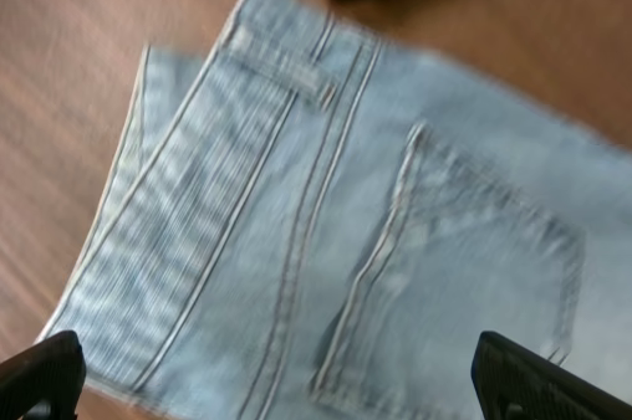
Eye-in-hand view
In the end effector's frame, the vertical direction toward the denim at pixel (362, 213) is down.
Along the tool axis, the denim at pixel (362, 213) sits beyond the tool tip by 11.9 cm.
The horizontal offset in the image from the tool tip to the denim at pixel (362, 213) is 4.3 cm right.
